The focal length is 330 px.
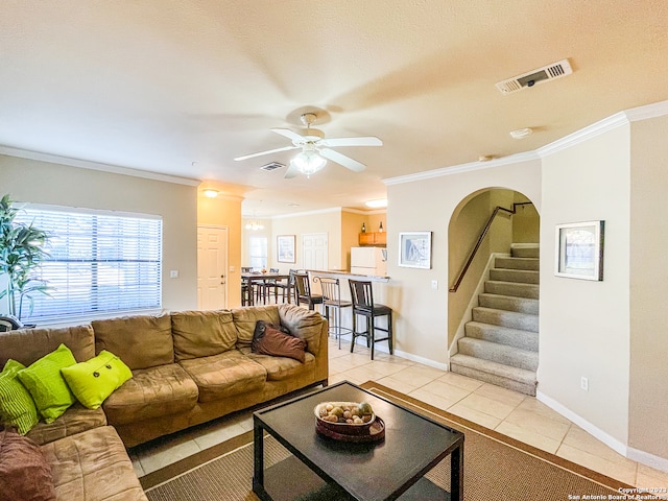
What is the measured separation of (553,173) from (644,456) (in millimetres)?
2510

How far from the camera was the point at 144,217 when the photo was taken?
15.6ft

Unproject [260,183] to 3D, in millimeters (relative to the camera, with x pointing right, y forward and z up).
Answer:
(-1201, 5363, 1098)

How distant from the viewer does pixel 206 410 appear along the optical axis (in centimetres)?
272

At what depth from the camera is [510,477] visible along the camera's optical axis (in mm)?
2236

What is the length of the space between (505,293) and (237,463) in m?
4.24

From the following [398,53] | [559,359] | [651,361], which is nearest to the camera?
[398,53]

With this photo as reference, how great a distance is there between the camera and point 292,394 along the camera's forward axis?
344cm

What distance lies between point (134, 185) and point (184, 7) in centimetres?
378

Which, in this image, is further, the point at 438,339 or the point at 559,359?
the point at 438,339

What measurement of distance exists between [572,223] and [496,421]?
6.47 ft

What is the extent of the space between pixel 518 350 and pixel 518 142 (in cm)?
242

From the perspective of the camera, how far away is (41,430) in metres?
1.93

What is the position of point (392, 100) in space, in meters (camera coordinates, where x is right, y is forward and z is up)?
(0.44, 2.43, 1.11)

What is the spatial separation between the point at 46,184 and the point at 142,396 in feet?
10.5

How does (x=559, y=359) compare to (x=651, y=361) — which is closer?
(x=651, y=361)

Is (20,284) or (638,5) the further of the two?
(20,284)

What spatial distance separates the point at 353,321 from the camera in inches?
204

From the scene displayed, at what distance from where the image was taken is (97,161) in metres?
4.17

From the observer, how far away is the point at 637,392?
8.25 ft

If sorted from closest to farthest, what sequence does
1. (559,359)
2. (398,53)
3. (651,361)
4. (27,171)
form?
(398,53), (651,361), (559,359), (27,171)

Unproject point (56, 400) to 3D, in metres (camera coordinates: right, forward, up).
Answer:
(-1.77, 2.09, -0.95)

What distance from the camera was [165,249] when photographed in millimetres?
4922
